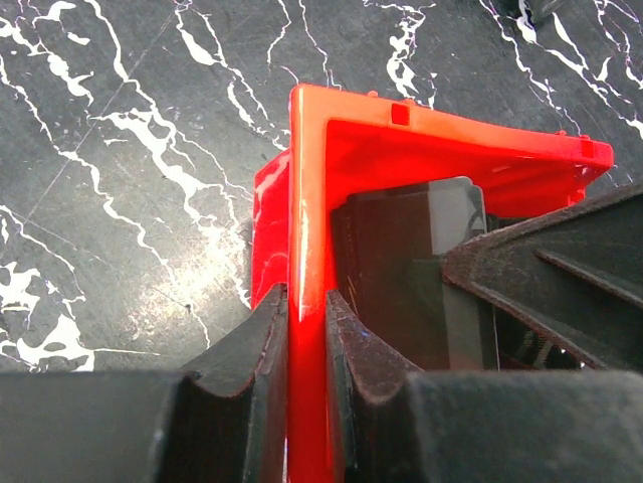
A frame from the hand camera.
How far away from the viewer does point 405,253 sit? (in meters) Roughly is fine. Return JSON.
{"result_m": 0.18}
Check if point 443,354 is closer to camera than point 166,256. Return JSON.
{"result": true}
What's the distance to point 27,305 from the camera position? (in meters) Roughly is fine. Return JSON.
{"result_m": 0.21}
Next: depth of point 66,186 minus depth of point 612,231. (in meters) Roughly is fine. Return JSON.
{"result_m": 0.09}
what's the real distance point 443,354 to point 281,71
(in meters) Roughly is fine. Return JSON.
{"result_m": 0.18}
How far off is point 281,71 from whoever took this picture? (in meters) Roughly is fine. Return JSON.
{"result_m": 0.26}
What distance is there between point 405,253 and point 166,256? (in meters) Roughly is fine. Return JSON.
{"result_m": 0.12}
Roughly how far is point 612,231 from point 66,186 in the actual scene? (in meters) Roughly is fine. Return JSON.
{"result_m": 0.24}
